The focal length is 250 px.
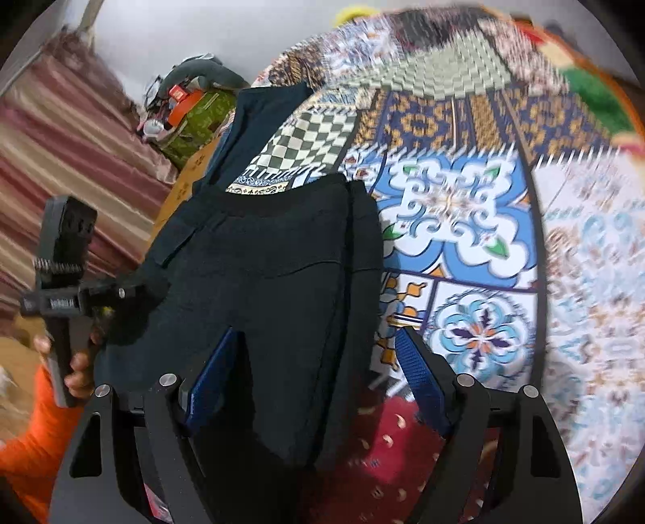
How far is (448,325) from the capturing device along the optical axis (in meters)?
0.117

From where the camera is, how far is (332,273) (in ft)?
0.410

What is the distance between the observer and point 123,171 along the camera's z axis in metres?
1.270

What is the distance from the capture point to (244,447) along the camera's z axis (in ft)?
0.291

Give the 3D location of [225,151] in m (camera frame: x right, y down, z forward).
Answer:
(-0.193, -0.248, 0.469)

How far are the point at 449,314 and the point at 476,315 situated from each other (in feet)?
0.053

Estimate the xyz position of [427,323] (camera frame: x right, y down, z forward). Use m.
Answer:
(0.061, 0.030, 0.124)

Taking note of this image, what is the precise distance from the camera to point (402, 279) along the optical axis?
14.7cm

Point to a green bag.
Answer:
(198, 121)

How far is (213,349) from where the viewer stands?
92 millimetres

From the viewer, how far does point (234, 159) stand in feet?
1.488

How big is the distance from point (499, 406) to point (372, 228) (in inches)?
4.52

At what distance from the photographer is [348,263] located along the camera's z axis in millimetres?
132

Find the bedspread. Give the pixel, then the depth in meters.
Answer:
(456,226), 0.151 meters

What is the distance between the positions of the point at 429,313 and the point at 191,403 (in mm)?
122

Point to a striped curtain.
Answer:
(61, 161)

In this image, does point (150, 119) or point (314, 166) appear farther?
point (150, 119)

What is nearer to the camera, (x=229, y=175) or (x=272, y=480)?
(x=272, y=480)

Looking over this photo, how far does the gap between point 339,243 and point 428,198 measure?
0.092 m

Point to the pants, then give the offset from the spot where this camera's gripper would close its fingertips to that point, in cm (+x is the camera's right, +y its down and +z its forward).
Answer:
(262, 274), offset (-3.2, -3.2, 1.5)

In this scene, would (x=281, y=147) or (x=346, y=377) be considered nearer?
(x=346, y=377)
